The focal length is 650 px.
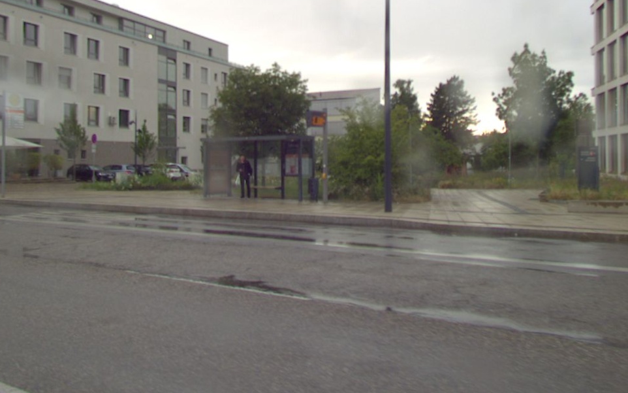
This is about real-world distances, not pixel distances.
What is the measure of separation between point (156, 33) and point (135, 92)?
905cm

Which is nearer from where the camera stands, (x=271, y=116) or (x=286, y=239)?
(x=286, y=239)

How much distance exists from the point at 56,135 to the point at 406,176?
32.7 meters

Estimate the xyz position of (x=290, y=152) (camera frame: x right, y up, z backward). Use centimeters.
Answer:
(-97, 173, -2607)

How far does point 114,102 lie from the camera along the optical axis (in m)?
61.3

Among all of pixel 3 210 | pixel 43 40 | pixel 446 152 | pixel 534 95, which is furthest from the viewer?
pixel 43 40

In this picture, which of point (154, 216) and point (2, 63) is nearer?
point (154, 216)

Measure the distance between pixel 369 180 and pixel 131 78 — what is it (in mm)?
44239

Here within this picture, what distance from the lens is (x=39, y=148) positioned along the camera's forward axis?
52.3 metres

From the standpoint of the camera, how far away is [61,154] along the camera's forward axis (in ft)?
163

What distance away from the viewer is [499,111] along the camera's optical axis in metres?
43.9

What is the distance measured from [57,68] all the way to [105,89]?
656 cm

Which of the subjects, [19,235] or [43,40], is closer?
[19,235]

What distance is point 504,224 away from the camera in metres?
13.3

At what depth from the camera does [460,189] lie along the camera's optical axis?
1783 inches

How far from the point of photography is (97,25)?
204 ft

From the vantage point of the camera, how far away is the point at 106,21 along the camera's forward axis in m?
62.9

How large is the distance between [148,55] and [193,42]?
12.0 meters

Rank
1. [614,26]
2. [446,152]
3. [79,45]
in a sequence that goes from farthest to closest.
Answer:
[79,45], [614,26], [446,152]

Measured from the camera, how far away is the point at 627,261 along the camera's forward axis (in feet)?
28.5

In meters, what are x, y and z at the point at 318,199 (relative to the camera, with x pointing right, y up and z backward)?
(0.16, -0.12, -26.66)

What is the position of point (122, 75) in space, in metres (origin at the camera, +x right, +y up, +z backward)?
(-18.79, 11.46, -62.42)

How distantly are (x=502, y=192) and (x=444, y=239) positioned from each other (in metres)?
30.7
